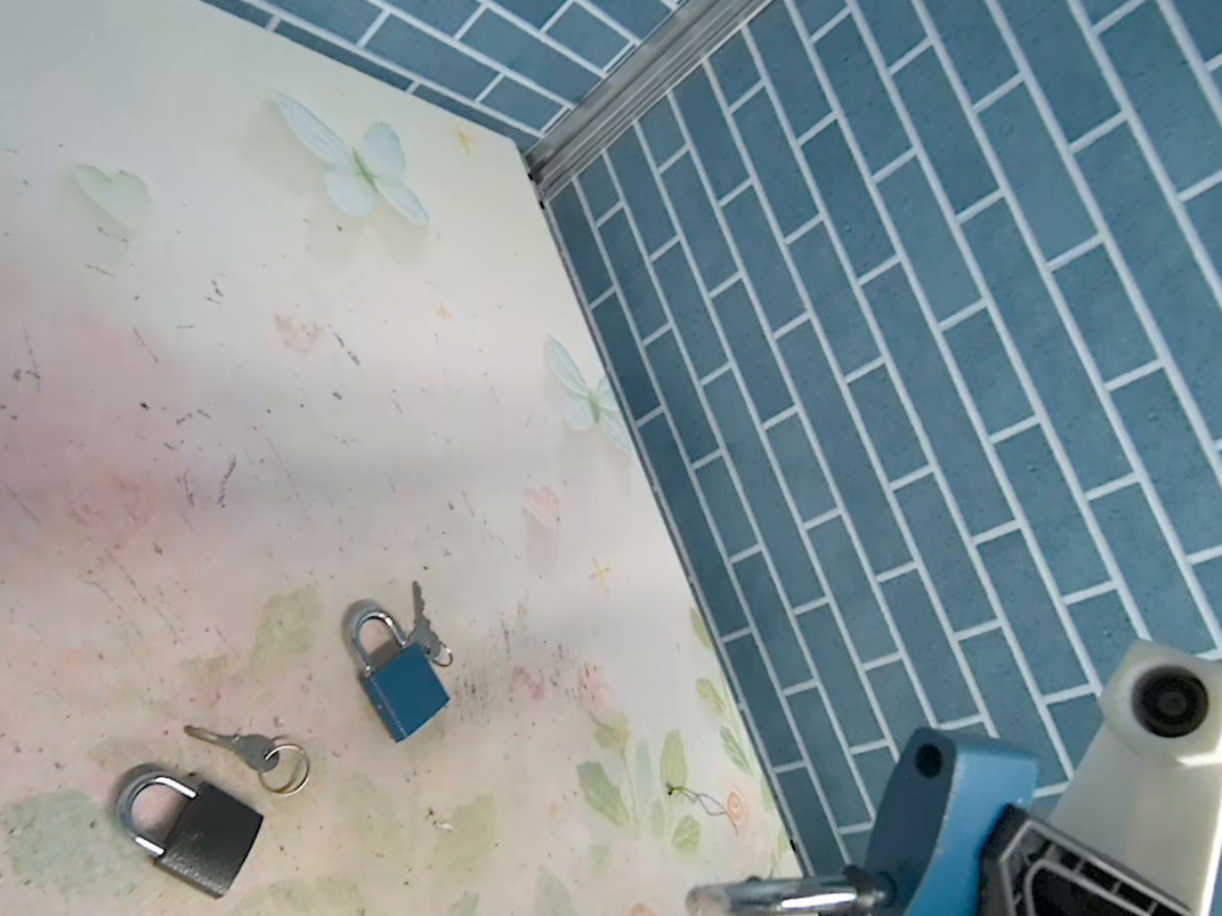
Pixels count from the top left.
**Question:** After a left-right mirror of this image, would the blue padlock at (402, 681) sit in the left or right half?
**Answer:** right

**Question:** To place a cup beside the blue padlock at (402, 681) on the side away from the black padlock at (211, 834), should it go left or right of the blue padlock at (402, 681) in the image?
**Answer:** right

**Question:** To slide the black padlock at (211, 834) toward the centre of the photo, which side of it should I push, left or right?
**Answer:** left

